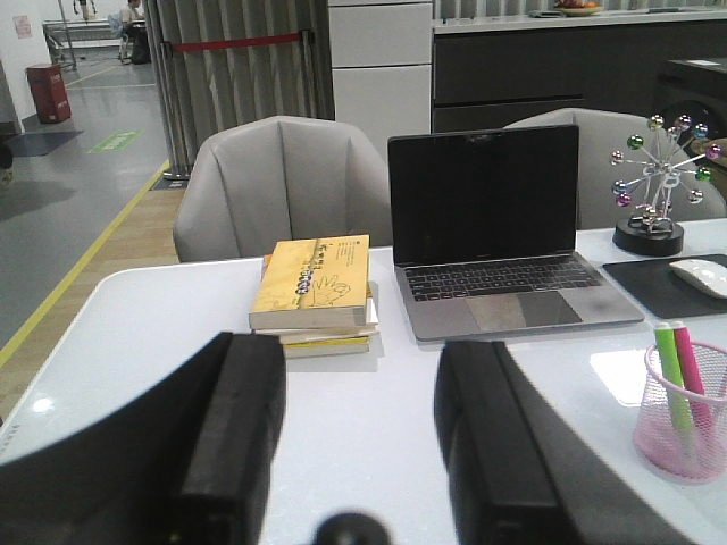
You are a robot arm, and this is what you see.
the point at (705, 73) depth from viewpoint - 82 in
the point at (260, 386) distance to camera - 4 in
the point at (442, 400) camera range - 4 in
viewer distance to the point at (35, 349) - 82 in
3D distance between the point at (35, 349) and the point at (624, 336) - 82 in
measured distance the point at (241, 237) to the point at (442, 400) - 44 in
